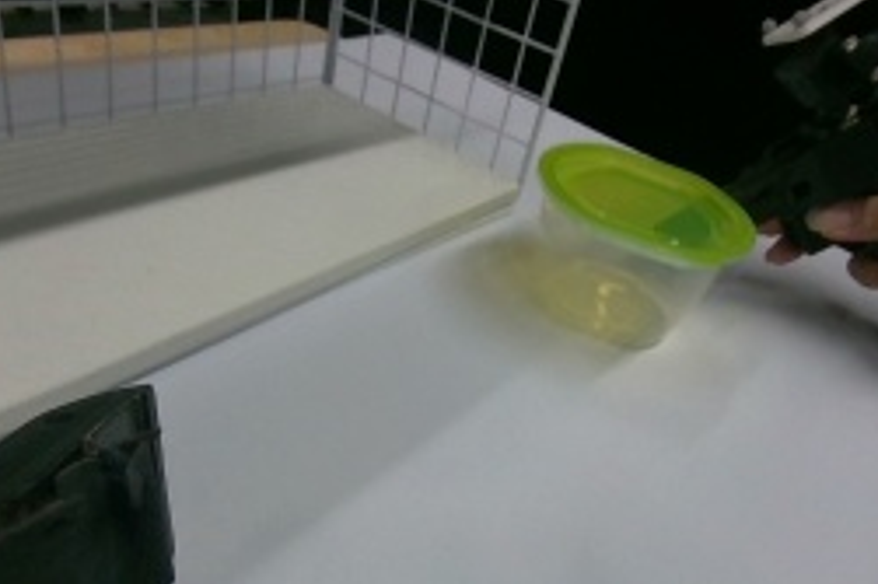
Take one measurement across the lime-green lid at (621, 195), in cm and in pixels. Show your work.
True size ~ 10.5 cm
Edges: (541, 165), (750, 245)
Size in pixels = sqrt((750 - 541)**2 + (245 - 165)**2) = 224 px
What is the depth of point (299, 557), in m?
0.22
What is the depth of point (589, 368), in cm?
33.8
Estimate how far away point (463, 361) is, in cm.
31.8
